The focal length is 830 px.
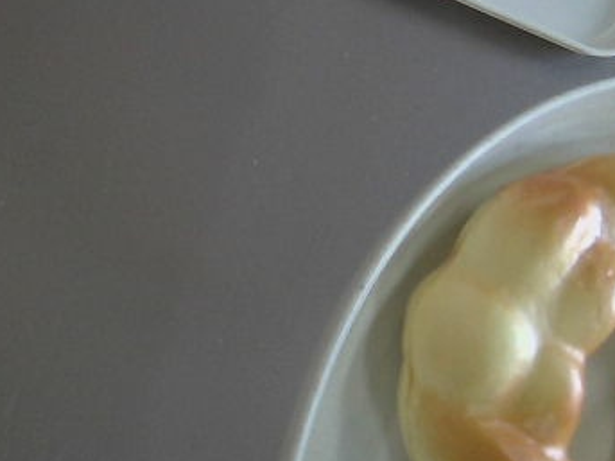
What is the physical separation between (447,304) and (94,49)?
0.20m

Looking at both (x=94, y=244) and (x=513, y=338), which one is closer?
(x=513, y=338)

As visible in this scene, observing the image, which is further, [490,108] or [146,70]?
[490,108]

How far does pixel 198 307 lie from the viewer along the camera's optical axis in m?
0.34

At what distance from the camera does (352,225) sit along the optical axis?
1.193 ft

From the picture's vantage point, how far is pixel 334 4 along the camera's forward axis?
353 millimetres

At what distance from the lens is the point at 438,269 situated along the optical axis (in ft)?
0.59

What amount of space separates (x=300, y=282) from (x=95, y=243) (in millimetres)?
88

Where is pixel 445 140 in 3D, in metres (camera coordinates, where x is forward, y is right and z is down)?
(0.378, 0.061, -0.040)

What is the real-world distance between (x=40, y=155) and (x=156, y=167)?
4.6cm

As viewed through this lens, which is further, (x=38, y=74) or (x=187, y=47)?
(x=187, y=47)

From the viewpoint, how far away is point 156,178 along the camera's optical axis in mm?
329

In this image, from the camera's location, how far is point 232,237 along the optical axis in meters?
0.34

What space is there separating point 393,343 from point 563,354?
33 millimetres

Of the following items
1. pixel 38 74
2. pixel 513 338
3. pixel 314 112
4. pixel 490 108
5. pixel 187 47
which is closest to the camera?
pixel 513 338

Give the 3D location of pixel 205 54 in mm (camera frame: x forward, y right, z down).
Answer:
(333, -41, -71)

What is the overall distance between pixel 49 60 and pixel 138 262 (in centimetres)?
8.7

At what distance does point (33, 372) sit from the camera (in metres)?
0.32

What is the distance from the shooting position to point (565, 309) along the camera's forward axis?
176 mm

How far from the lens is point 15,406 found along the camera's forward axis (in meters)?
0.32

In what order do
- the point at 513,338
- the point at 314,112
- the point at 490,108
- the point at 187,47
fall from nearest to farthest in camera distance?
the point at 513,338
the point at 187,47
the point at 314,112
the point at 490,108

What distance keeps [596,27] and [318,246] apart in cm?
17.0

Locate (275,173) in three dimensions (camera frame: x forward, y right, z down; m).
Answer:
(0.348, -0.013, -0.024)
